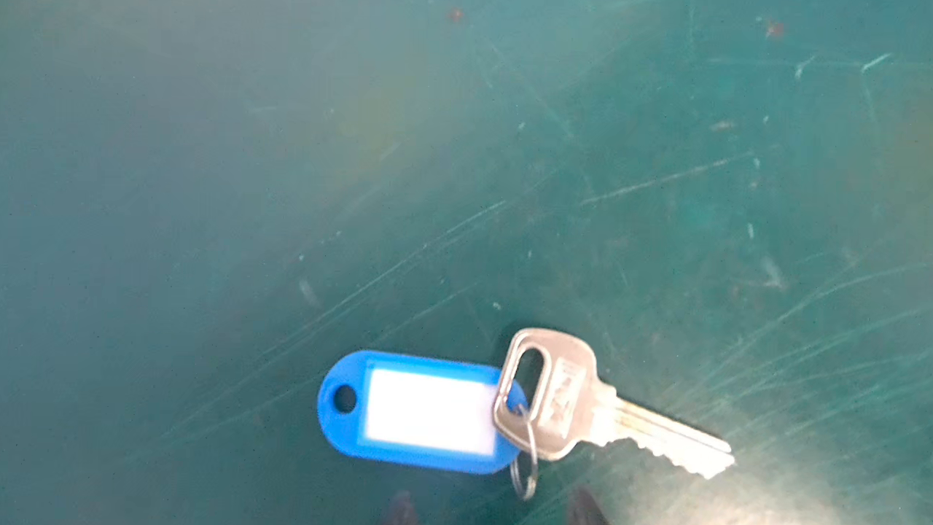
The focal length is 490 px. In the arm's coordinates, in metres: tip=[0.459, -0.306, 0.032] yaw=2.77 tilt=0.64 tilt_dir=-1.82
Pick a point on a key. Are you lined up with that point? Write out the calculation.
Key: at (563, 400)
Spot straight below the gripper: (490, 487)
Offset right in the picture ~ 0.017 m
Offset up in the picture ~ 0.018 m
Picture right, in the arm's axes = (cos(yaw), sin(yaw)) = (cos(2.77), sin(2.77)) = (-0.932, 0.363)
Picture up, in the arm's axes = (-sin(yaw), cos(yaw)) = (-0.363, -0.932)
Move = offset right * picture right + offset up * picture up = 0.017 * (-0.932, 0.363) + 0.018 * (-0.363, -0.932) = (-0.022, -0.011) m
New position = tip + move = (0.459, -0.306) + (-0.022, -0.011) = (0.437, -0.317) m
Length of the move = sqrt((-0.022)**2 + (-0.011)**2) = 0.025 m
Lined up (within 0.02 m)? 0.025 >= 0.02, so no
